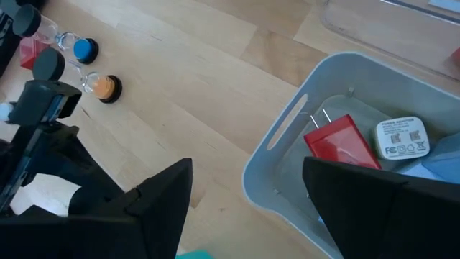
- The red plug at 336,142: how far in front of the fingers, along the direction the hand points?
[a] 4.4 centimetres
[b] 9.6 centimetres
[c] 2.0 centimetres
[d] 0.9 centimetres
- b
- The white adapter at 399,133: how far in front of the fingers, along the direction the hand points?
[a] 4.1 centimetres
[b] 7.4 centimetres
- b
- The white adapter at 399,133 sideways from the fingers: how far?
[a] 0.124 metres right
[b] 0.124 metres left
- a
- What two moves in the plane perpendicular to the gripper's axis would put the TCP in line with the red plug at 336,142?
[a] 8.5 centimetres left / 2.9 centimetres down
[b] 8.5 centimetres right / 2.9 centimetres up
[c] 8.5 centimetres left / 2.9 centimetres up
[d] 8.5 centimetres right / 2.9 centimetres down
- d
